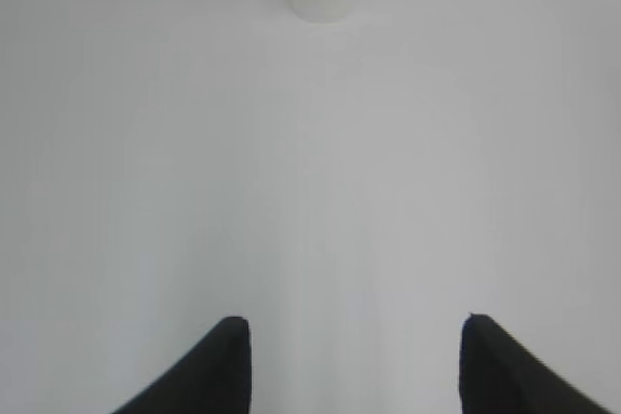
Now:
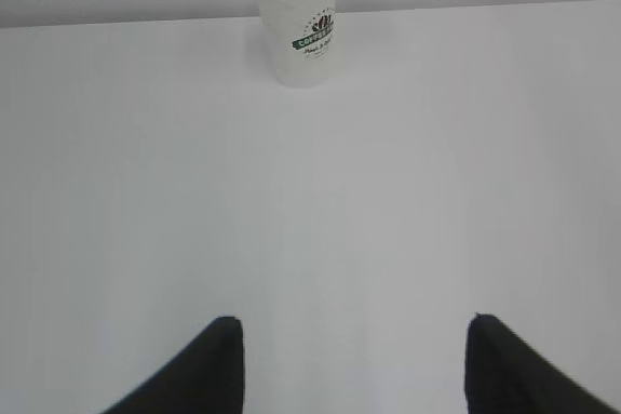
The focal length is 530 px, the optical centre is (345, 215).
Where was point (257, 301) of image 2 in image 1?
[277, 277]
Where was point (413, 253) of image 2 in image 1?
[445, 225]
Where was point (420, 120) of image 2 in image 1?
[456, 64]
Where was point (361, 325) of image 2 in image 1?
[388, 307]
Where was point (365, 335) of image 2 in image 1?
[393, 318]
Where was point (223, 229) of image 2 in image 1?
[238, 194]
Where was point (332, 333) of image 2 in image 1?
[357, 315]
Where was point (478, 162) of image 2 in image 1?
[521, 117]
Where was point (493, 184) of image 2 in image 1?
[536, 143]
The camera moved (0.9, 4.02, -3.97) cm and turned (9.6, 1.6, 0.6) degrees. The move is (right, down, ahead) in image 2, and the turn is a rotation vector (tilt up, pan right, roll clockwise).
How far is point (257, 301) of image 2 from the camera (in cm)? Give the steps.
In image 1: (277, 277)
Lens distortion: small
Without the rotation = (277, 277) rotated by (-9.6, -1.6, -0.6) degrees = (260, 371)
Parallax in y = 371 - 301 = 70 px
Pixels from centre = 371 - 215 = 156 px
Depth = (focal length * move down - pixels from centre * move ahead) / parallax = (530 * 4.02 - 156 * (-3.97)) / 70 = (2130.6 - (-619.32)) / 70 = 2749.92 / 70 = 39.3 cm
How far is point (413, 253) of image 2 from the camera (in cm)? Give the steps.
In image 1: (445, 225)
Lens distortion: small
Without the rotation = (445, 225) rotated by (-9.6, -1.6, -0.6) degrees = (432, 314)
Parallax in y = 314 - 253 = 61 px
Pixels from centre = 314 - 215 = 99 px
Depth = (focal length * move down - pixels from centre * move ahead) / parallax = (530 * 4.02 - 99 * (-3.97)) / 61 = (2130.6 - (-393.03)) / 61 = 2523.63 / 61 = 41.4 cm
